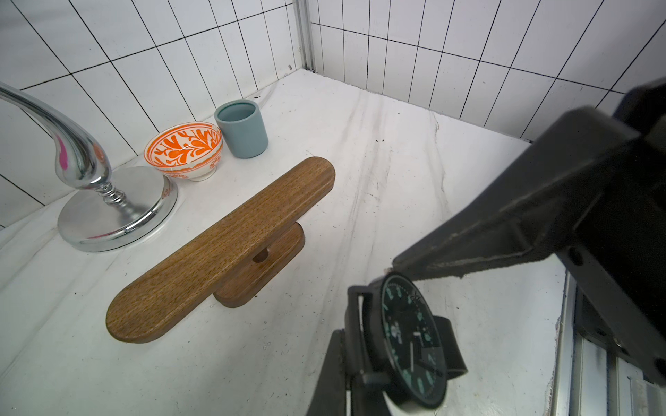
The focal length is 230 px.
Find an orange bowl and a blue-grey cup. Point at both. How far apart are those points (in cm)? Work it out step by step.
Orange bowl: pixel (181, 152), depth: about 40.3 cm
Blue-grey cup: pixel (246, 143), depth: about 41.9 cm
Difference in the image plane: about 10.7 cm
Depth difference = 41.9 - 40.3 = 1.6 cm
Straight-line distance = sqrt(difference in the image plane^2 + depth difference^2) = sqrt(10.7^2 + 1.6^2) = 10.8 cm
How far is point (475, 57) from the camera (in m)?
0.500
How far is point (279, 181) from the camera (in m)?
0.278
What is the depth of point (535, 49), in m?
0.439
